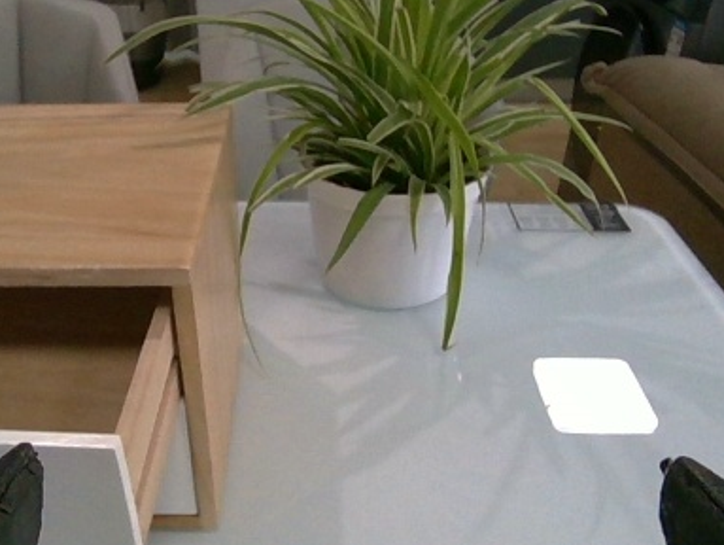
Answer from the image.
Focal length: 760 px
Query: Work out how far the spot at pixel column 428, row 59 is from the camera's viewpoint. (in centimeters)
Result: It's about 63.4 centimeters away.
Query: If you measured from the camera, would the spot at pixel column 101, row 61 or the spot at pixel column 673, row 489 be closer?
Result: That's the spot at pixel column 673, row 489.
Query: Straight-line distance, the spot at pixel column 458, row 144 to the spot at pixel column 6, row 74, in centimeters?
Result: approx 91.7 centimeters
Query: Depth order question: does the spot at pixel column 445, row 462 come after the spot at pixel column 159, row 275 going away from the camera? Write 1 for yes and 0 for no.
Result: 1
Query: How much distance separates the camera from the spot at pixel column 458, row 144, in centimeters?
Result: Roughly 63.9 centimeters from the viewpoint.
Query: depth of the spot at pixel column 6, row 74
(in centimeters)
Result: Its depth is about 122.0 centimeters.
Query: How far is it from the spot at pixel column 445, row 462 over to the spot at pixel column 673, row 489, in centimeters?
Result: About 49.3 centimeters apart.
